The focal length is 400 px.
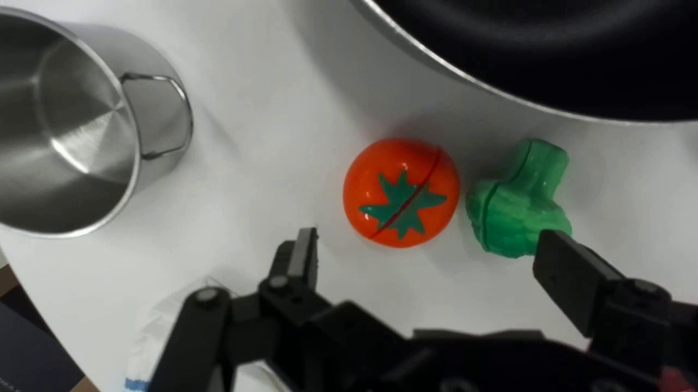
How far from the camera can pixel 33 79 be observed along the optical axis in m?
0.218

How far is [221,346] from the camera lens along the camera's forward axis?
91 millimetres

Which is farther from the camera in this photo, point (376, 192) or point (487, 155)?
point (487, 155)

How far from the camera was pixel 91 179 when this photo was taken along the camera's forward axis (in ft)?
0.761

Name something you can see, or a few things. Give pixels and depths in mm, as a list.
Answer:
- glossy red-orange toy tomato (401, 194): 189 mm
- bright green toy broccoli (518, 209): 189 mm

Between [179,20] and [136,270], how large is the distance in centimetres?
16.1

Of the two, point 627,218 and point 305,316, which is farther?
point 627,218

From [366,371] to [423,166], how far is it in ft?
0.400

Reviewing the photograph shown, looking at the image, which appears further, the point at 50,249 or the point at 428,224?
the point at 50,249

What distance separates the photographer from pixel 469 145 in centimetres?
22.6

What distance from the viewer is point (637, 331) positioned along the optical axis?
91 millimetres

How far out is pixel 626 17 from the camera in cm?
19.4

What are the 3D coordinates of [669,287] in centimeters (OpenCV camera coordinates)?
(19.9, 5.7, 24.9)

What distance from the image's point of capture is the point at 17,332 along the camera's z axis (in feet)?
1.752

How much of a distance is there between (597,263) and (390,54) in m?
0.140

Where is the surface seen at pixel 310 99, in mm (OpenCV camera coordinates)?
(-22, -54, 222)

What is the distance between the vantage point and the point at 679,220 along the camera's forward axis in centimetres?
23.4

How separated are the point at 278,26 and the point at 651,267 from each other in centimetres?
26.1
